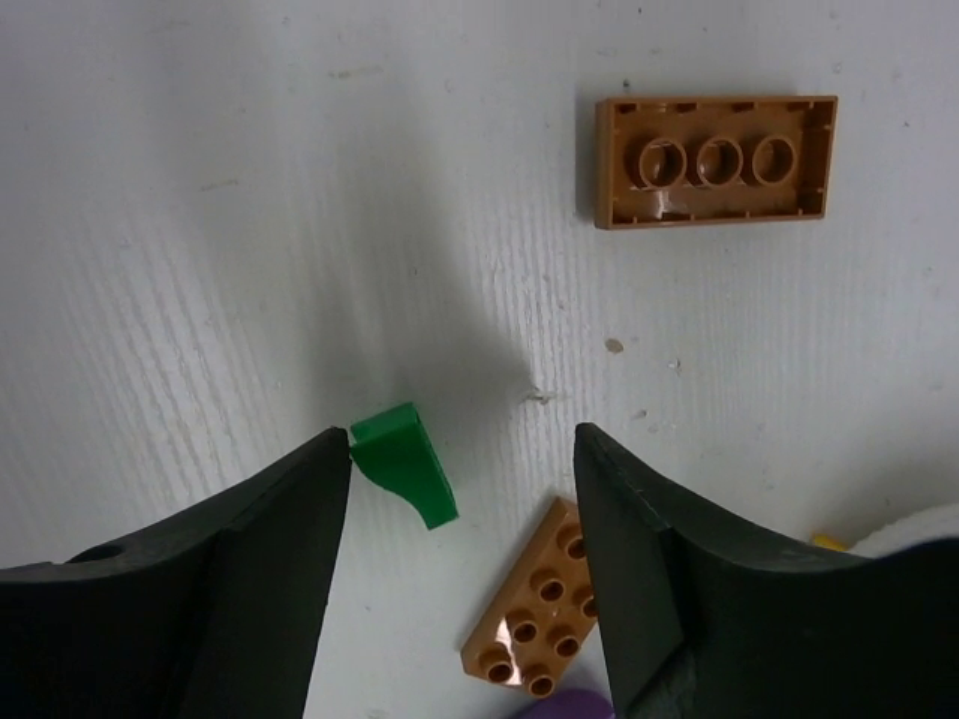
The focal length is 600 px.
(1) Someone told to hand over the left one of the orange brick at (715, 161) and the green wedge, as seen in this photo, gives the orange brick at (715, 161). Was that wrong? Return JSON.
Solution: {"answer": "yes"}
(2) Would a line sliding down from the top of the photo reach the green wedge before the orange brick at (715, 161)? Return JSON.
Solution: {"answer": "no"}
(3) In image pixels, stepping by dx = x of the orange brick at (715, 161) minus x of the green wedge moves you which way, right or left? Return JSON.
Solution: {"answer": "right"}
(4) With y pointing up, when moving the mouse from the orange brick at (715, 161) to the green wedge, is the vertical offset positive or negative? Return JSON.
Solution: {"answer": "negative"}
